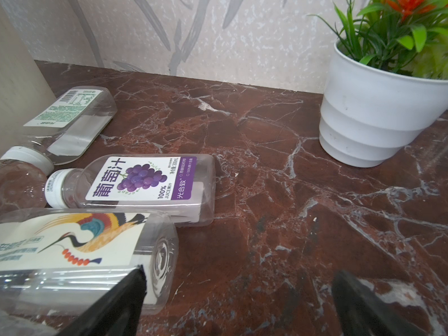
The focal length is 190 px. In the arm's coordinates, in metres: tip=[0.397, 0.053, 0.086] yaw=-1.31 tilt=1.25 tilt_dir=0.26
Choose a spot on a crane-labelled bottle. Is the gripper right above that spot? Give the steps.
Crane-labelled bottle: at (60, 245)
Where the gripper would land: (234, 313)
Gap right in the image ≈ -0.110 m
Gap up in the image ≈ 0.024 m
Image right, in the arm's axes = (cos(yaw), sin(yaw)) = (cos(-1.31), sin(-1.31)) = (0.258, -0.966)
Image up, in the arm's axes = (-sin(yaw), cos(yaw)) = (0.966, 0.258)
Move = gap right * image right + gap up * image up = -0.110 * (0.258, -0.966) + 0.024 * (0.966, 0.258) = (-0.005, 0.112) m
Target = tip + move = (0.397, 0.053) + (-0.005, 0.112) = (0.392, 0.165) m
Distance to move = sqrt((-0.005)^2 + 0.112^2) = 0.112 m
Lined up (within 0.02 m)? 0.112 >= 0.02, so no
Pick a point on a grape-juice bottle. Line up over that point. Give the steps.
Grape-juice bottle: at (148, 180)
Where the gripper would land: (234, 313)
Gap right in the image ≈ -0.083 m
Gap up in the image ≈ 0.093 m
Image right, in the arm's axes = (cos(yaw), sin(yaw)) = (cos(-1.31), sin(-1.31)) = (0.258, -0.966)
Image up, in the arm's axes = (-sin(yaw), cos(yaw)) = (0.966, 0.258)
Move = gap right * image right + gap up * image up = -0.083 * (0.258, -0.966) + 0.093 * (0.966, 0.258) = (0.068, 0.104) m
Target = tip + move = (0.397, 0.053) + (0.068, 0.104) = (0.465, 0.157) m
Distance to move = sqrt(0.068^2 + 0.104^2) = 0.124 m
Lined up to begin with (within 0.02 m)? 0.124 >= 0.02, so no
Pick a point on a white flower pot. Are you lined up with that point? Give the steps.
White flower pot: at (383, 116)
Where the gripper would land: (234, 313)
Gap right in the image ≈ 0.145 m
Gap up in the image ≈ 0.133 m
Image right, in the arm's axes = (cos(yaw), sin(yaw)) = (cos(-1.31), sin(-1.31)) = (0.258, -0.966)
Image up, in the arm's axes = (-sin(yaw), cos(yaw)) = (0.966, 0.258)
Move = gap right * image right + gap up * image up = 0.145 * (0.258, -0.966) + 0.133 * (0.966, 0.258) = (0.166, -0.106) m
Target = tip + move = (0.397, 0.053) + (0.166, -0.106) = (0.563, -0.053) m
Distance to move = sqrt(0.166^2 + (-0.106)^2) = 0.197 m
Lined up (within 0.02 m)? 0.197 >= 0.02, so no
